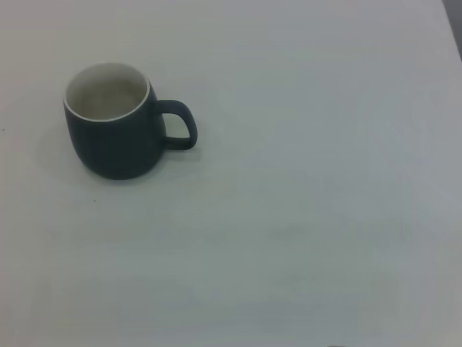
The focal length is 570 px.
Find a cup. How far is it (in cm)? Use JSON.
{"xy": [130, 118], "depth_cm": 53.3}
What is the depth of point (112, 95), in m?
0.59
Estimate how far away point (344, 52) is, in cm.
69.0
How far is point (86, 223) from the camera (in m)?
0.56
